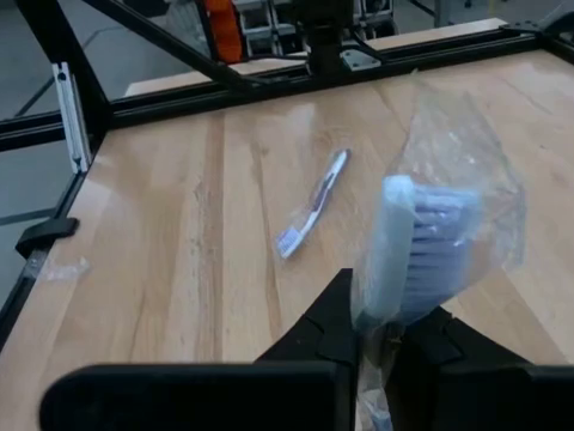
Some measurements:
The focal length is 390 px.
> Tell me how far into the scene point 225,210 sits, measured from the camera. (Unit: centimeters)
I'd estimate 42.7 centimeters.
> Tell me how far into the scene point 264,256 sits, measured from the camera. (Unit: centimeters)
I'd estimate 36.4 centimeters.
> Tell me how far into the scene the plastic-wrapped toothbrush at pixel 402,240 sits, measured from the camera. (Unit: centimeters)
I'd estimate 6.8 centimeters.
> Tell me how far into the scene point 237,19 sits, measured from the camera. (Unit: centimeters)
I'd estimate 227.2 centimeters.
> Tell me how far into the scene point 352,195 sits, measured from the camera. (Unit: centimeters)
I'd estimate 40.8 centimeters.
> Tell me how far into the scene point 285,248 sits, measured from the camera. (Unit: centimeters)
I'd estimate 36.5 centimeters.
